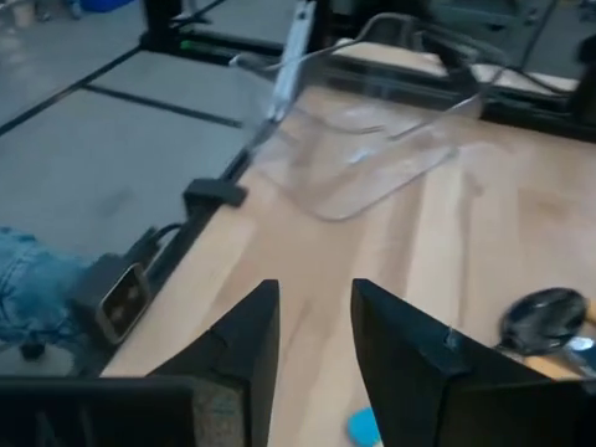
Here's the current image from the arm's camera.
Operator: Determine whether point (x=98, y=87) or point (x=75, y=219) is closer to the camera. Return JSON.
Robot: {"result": "point (x=75, y=219)"}
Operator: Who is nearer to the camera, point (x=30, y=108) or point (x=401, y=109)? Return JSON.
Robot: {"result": "point (x=401, y=109)"}
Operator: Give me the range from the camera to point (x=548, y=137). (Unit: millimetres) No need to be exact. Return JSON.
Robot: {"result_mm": 515}
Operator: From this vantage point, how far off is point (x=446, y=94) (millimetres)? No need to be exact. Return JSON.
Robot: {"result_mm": 509}
